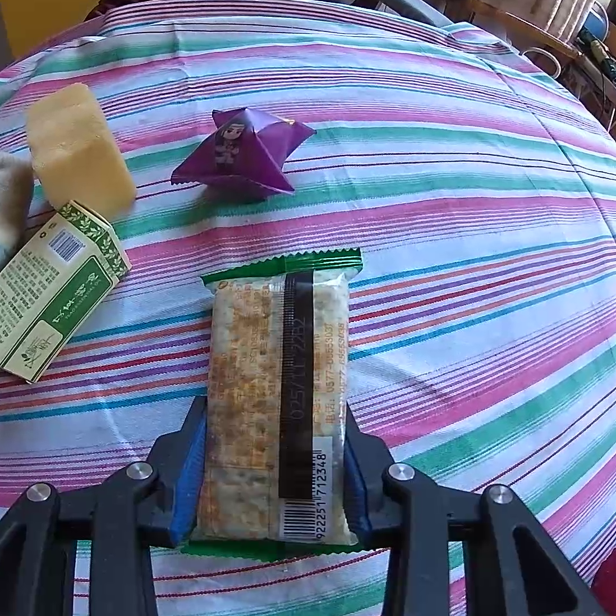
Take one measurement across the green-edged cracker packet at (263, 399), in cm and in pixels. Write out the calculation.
Physical size: about 4.4 cm
Edges: (207, 399), (345, 400)
Apparent size = sqrt((345 - 207)^2 + (400 - 399)^2) = 138 px
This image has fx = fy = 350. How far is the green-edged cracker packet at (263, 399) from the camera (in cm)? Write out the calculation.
Depth = focal length * physical size / apparent size = 350 * 4.4 / 138 = 11.2 cm
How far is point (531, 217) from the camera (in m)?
0.196
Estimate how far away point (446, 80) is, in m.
0.259
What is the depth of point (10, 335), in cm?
11.1
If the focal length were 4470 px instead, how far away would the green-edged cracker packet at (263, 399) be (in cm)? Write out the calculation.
Depth = focal length * physical size / apparent size = 4470 * 4.4 / 138 = 142.5 cm
